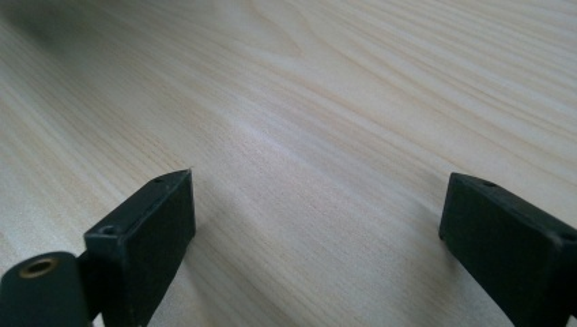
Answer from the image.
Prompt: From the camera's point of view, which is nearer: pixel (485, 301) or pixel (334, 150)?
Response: pixel (485, 301)

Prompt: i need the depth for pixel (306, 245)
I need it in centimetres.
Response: 10.0 centimetres

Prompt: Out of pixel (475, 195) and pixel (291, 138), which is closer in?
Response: pixel (475, 195)

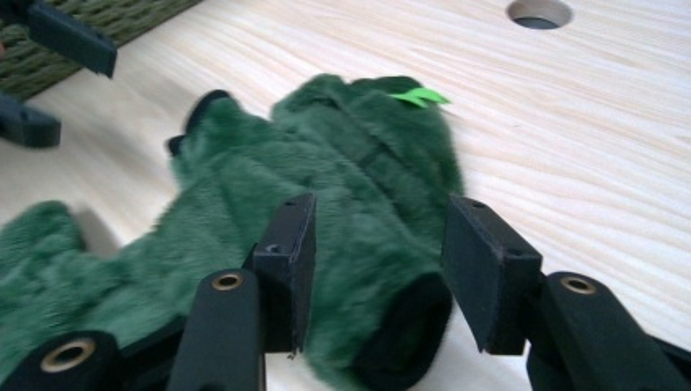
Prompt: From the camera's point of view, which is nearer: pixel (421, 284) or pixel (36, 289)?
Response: pixel (421, 284)

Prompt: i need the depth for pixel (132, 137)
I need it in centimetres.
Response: 25.4 centimetres

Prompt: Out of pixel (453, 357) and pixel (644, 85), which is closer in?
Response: pixel (453, 357)

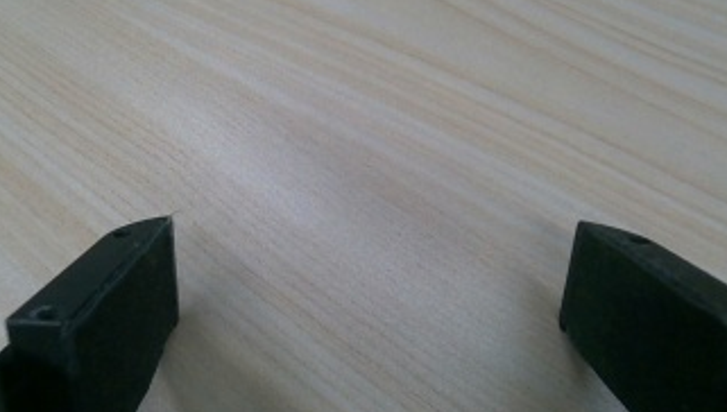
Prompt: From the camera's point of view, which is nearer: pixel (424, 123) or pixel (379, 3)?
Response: pixel (424, 123)

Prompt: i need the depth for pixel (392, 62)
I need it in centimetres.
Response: 14.1 centimetres

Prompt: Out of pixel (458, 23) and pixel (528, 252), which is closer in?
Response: pixel (528, 252)

